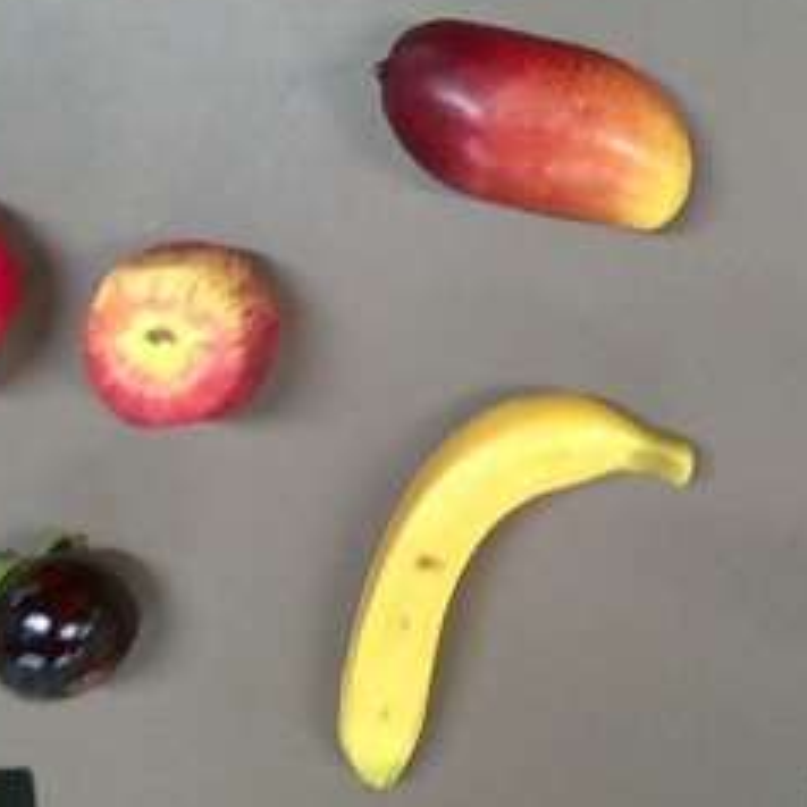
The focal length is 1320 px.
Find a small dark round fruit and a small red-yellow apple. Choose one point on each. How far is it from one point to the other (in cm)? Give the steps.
Small dark round fruit: pixel (56, 621), depth ≈ 51.8 cm
Small red-yellow apple: pixel (182, 335), depth ≈ 48.3 cm
Gap across the image ≈ 12.7 cm
Depth gap = 51.8 - 48.3 = 3.5 cm
Total distance = √(gap across the image² + depth gap²) = √(12.7² + 3.5²) = 13.2 cm
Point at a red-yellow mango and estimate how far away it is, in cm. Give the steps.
Position in the image: (539, 124)
Edges: (378, 85), (692, 163)
Span in the image = √((692 - 378)² + (163 - 85)²) = 324 px
Actual span ≈ 11.9 cm
Distance = focal length × actual span / span in the image = 1320 × 11.9 / 324 = 48.5 cm
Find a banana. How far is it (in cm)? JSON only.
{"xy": [420, 563], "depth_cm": 51.1}
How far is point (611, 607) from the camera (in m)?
0.550
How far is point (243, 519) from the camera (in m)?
0.554
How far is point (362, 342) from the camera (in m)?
0.541
